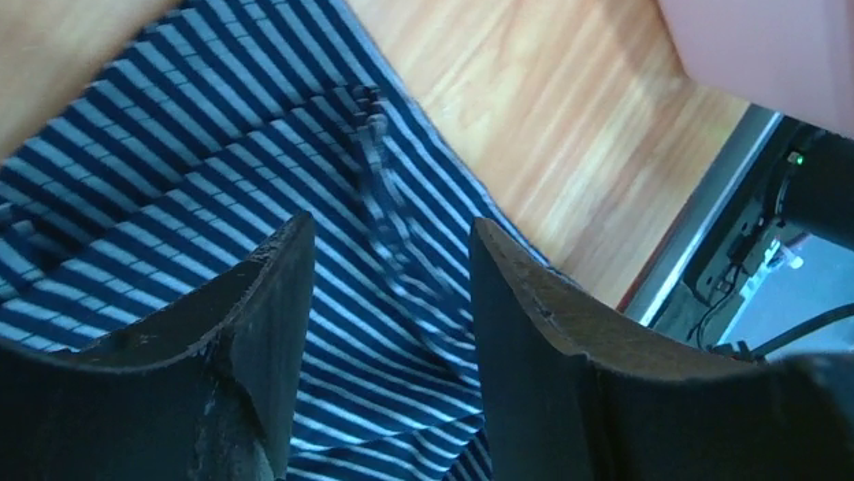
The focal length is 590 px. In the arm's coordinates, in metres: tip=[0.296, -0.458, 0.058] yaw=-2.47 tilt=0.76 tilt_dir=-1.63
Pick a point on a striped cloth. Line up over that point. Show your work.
Striped cloth: at (247, 124)
Spot straight below the gripper: (323, 177)
Error right in the image ~ -0.023 m
Error up in the image ~ 0.019 m
Image right, in the arm's axes = (cos(yaw), sin(yaw)) = (cos(-2.47), sin(-2.47)) = (-0.783, -0.622)
Image up, in the arm's axes = (-sin(yaw), cos(yaw)) = (0.622, -0.783)
Move = error right * image right + error up * image up = -0.023 * (-0.783, -0.622) + 0.019 * (0.622, -0.783) = (0.030, -0.001) m
Target = tip + move = (0.296, -0.458) + (0.030, -0.001) = (0.326, -0.459) m
Distance to move = sqrt(0.030**2 + (-0.001)**2) = 0.030 m
Lined up already (within 0.02 m)? 0.030 >= 0.02, so no
